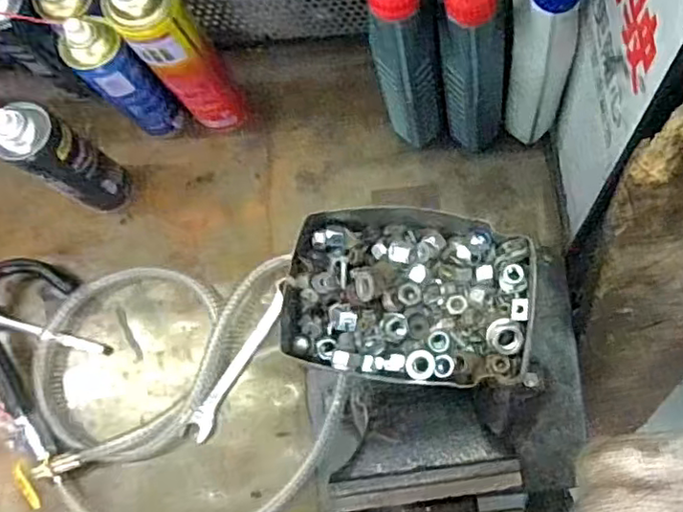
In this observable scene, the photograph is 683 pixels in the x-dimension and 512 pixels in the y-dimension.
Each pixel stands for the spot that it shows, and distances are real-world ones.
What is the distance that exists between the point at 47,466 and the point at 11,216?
306 mm

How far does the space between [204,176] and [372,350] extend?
44.8 centimetres

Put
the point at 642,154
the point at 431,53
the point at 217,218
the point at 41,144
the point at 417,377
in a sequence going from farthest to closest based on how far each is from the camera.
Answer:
the point at 217,218, the point at 41,144, the point at 431,53, the point at 417,377, the point at 642,154

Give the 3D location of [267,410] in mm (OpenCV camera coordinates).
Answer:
(-78, 179, 745)

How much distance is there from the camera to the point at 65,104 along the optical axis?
0.867 meters

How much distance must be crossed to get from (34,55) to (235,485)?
54.8cm

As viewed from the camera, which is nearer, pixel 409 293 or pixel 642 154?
pixel 642 154

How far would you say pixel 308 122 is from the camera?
32.70 inches

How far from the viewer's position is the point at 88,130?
2.895 ft

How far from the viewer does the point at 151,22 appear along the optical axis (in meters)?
0.670

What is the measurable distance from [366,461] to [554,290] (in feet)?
1.109

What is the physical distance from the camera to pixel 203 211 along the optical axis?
2.746 ft

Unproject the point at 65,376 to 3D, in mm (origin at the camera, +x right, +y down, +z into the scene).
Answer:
(-307, 142, 807)

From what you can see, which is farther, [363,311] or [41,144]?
[41,144]

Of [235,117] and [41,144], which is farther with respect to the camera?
[235,117]

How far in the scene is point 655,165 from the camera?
0.387 meters

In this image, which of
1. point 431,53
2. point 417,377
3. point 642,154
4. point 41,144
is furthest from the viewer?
point 41,144

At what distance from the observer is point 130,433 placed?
76.2 centimetres

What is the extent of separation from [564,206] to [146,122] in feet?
1.720

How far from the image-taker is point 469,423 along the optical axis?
48.8cm

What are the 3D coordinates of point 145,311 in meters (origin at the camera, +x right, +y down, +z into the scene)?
(-0.222, 0.068, 0.811)

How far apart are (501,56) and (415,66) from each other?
9.0cm

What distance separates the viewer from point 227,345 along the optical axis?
0.767 m
